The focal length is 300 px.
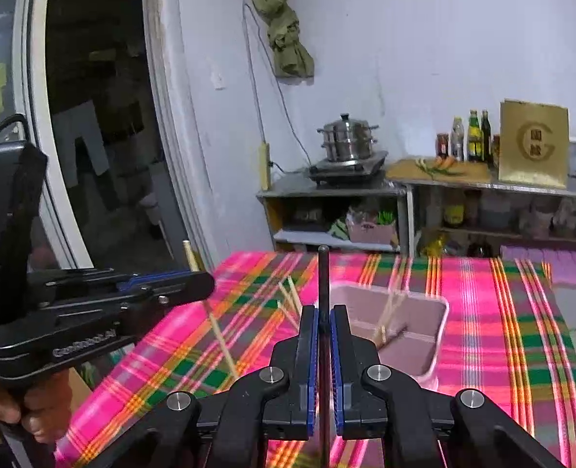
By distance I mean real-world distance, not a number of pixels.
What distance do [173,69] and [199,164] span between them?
0.44 metres

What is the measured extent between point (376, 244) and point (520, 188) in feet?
2.22

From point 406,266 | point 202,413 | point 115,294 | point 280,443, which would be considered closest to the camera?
point 202,413

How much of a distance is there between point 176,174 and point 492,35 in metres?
1.68

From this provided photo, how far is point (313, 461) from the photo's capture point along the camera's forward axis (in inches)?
10.82

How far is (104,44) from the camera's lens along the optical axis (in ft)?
6.73

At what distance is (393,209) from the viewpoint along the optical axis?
4.075 feet

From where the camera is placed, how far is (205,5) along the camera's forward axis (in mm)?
1037

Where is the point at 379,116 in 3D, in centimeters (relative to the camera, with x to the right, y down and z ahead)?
(47.9, -64.1, 147.5)

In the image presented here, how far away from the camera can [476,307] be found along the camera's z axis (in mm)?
436

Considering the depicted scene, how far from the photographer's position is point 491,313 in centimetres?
41.2

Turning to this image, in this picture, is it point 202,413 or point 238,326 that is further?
point 238,326

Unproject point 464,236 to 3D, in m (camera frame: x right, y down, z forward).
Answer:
(0.928, 0.008, 1.391)

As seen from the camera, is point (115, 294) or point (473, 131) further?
point (473, 131)

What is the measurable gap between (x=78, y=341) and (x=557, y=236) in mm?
1659

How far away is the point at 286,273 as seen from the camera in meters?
0.69

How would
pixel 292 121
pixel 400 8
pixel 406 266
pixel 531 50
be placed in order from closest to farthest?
pixel 406 266 < pixel 531 50 < pixel 400 8 < pixel 292 121

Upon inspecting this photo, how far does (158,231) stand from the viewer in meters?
2.71

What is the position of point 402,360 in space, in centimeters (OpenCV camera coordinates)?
(12.5, 14.2, 29.6)

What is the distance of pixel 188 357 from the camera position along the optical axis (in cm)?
48.6

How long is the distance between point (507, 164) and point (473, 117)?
429 millimetres

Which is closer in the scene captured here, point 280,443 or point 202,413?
point 202,413

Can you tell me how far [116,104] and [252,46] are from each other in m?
1.91
